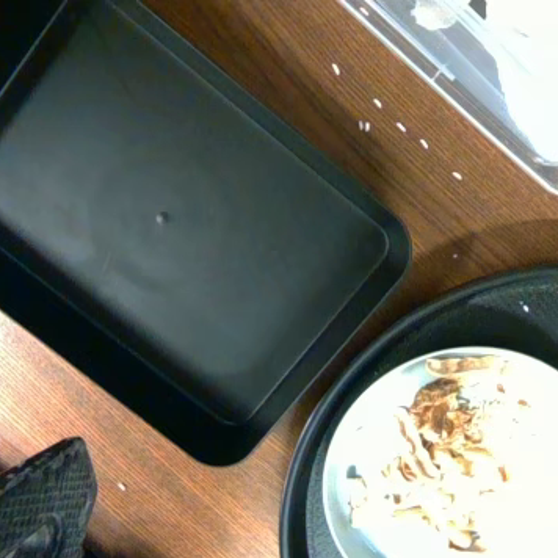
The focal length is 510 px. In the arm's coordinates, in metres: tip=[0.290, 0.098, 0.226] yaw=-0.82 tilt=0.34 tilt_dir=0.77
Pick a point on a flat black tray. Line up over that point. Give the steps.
Flat black tray: at (157, 221)
Spot straight below the gripper: (346, 295)
Offset right in the image ≈ -0.122 m
Offset up in the image ≈ 0.045 m
Image right, in the arm's axes = (cos(yaw), sin(yaw)) = (cos(-0.82), sin(-0.82)) = (0.682, -0.731)
Image up, in the arm's axes = (-sin(yaw), cos(yaw)) = (0.731, 0.682)
Move = offset right × image right + offset up × image up = -0.122 × (0.682, -0.731) + 0.045 × (0.731, 0.682) = (-0.050, 0.120) m
New position = tip + move = (0.290, 0.098) + (-0.050, 0.120) = (0.240, 0.218) m
Distance to move = √((-0.050)² + 0.120²) = 0.130 m
Lined up before the move (within 0.02 m)? 0.130 ≥ 0.02, so no
